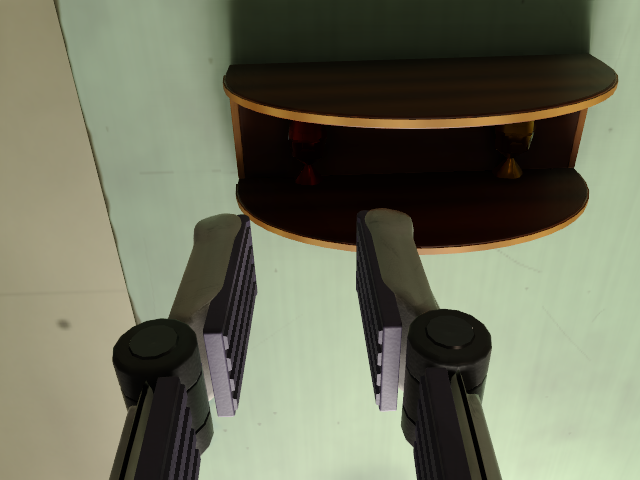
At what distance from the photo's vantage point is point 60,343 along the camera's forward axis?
0.892 m

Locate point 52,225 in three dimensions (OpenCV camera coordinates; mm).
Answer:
(-367, -20, 780)

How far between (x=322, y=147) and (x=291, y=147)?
12 millimetres

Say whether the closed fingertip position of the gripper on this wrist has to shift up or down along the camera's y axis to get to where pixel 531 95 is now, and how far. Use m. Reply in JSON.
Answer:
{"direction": "up", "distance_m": 0.056}

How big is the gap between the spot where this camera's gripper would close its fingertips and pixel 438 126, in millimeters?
64

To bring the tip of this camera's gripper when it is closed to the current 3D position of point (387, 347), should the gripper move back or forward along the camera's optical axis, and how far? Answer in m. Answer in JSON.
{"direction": "back", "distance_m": 0.028}

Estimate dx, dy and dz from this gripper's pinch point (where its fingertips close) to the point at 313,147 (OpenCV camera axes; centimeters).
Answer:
(0.1, -4.6, 8.0)

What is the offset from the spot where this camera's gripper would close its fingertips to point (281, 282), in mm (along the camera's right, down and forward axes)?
(-15, 9, 136)

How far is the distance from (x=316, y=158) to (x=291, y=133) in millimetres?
14

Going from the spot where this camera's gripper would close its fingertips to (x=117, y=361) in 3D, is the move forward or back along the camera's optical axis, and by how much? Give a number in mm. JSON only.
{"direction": "back", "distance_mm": 38}

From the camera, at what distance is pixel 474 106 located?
16.9cm

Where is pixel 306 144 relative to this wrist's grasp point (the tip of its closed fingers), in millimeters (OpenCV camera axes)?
(-2, -47, 79)

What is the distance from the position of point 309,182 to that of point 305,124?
0.081ft

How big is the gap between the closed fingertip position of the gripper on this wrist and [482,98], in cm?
8.6

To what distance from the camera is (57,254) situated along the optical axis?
2.641 feet

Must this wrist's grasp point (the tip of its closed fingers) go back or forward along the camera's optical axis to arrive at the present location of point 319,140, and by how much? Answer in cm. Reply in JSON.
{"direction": "forward", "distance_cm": 7.8}

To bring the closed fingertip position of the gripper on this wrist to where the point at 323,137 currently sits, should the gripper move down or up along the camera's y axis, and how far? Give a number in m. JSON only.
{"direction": "up", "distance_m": 0.050}

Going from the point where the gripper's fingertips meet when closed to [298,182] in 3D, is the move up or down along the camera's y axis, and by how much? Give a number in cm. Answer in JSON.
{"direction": "up", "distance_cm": 3.4}

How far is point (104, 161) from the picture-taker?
0.778 ft

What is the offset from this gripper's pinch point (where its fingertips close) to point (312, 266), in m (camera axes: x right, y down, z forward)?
(0.000, 0.001, 0.132)
